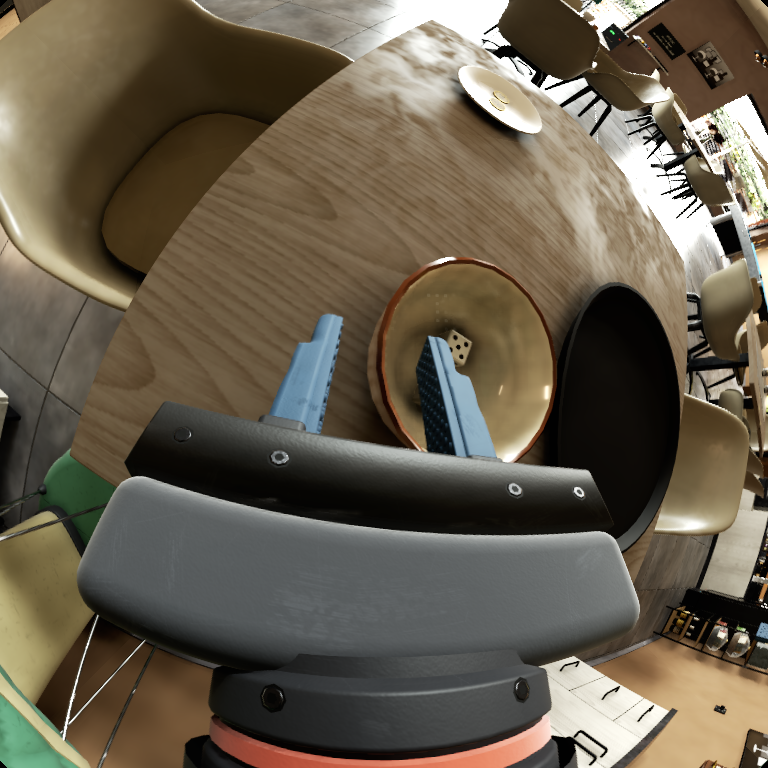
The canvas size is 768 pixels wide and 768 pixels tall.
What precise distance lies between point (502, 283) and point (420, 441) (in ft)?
0.39

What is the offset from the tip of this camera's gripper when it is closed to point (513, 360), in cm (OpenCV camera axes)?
(10.0, 0.1, 8.1)

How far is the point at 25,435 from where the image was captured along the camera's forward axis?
1.900 feet

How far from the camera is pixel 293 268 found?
213mm

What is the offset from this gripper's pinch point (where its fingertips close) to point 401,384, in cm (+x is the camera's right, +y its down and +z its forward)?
(1.4, 1.9, 7.7)

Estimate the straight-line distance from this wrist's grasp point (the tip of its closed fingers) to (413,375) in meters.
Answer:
0.09

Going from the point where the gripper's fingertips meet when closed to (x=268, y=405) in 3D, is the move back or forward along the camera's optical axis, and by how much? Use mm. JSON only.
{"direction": "forward", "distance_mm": 52}

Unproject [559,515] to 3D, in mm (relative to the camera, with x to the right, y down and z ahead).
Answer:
(40, 30, 62)

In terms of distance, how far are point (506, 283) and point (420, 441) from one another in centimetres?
11.9

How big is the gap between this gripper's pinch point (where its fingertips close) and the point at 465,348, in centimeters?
9.5

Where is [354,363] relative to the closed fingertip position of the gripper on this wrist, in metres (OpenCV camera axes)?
(-0.019, 0.005, 0.073)

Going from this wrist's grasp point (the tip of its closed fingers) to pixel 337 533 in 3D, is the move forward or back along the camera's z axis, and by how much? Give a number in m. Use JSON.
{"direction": "back", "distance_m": 0.103}

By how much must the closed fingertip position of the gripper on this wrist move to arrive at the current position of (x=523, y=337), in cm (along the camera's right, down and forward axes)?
(10.3, -1.5, 6.8)

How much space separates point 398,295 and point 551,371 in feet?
0.40

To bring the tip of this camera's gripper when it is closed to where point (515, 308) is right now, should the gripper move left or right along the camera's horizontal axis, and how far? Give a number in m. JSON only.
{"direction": "right", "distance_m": 0.094}

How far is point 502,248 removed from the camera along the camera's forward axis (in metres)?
0.28

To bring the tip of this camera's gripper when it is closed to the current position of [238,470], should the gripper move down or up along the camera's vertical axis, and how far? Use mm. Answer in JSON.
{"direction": "down", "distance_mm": 35}

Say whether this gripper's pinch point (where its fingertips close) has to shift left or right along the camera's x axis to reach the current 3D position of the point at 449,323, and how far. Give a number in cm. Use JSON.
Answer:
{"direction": "right", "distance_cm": 5.1}

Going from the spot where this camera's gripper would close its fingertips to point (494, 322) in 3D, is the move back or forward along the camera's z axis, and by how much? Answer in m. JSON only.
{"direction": "forward", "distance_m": 0.079}

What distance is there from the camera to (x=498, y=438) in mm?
213
